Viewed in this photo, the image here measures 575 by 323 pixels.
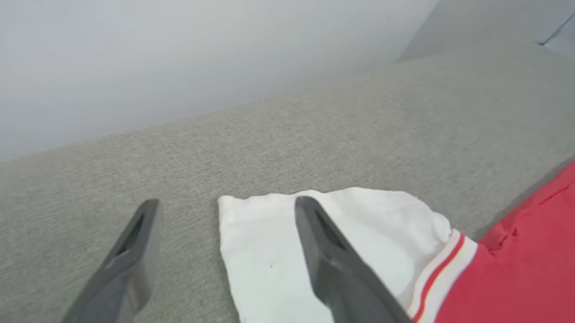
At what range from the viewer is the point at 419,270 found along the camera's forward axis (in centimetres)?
26.9

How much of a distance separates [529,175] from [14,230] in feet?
1.56

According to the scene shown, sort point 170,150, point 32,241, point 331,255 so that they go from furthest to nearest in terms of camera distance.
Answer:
point 170,150, point 32,241, point 331,255

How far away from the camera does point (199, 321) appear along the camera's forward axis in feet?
0.65

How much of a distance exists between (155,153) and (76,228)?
0.285ft

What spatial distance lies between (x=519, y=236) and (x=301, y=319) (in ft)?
0.73

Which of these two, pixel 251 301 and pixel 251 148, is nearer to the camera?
pixel 251 301

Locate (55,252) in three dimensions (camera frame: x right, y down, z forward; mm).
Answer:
(-152, 60, 198)

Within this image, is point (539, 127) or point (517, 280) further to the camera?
point (539, 127)

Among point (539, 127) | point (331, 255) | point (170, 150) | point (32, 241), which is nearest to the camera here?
point (331, 255)

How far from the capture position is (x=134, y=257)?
77mm

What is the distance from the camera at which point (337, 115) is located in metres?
0.35

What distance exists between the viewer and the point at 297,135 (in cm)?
33.4

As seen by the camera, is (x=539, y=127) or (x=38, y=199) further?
(x=539, y=127)

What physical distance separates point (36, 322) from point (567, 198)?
467 millimetres

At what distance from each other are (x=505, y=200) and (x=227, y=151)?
27.1 centimetres

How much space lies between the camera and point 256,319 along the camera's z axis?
205 mm

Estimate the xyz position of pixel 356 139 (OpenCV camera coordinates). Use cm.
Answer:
(6.8, -2.3, 35.6)

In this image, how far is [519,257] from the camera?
1.006ft

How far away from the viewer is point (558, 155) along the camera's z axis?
0.42m

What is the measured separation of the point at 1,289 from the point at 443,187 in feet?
1.19

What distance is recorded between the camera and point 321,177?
30.8 cm

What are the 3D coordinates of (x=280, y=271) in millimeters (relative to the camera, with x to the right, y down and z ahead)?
(-6, 74, 229)
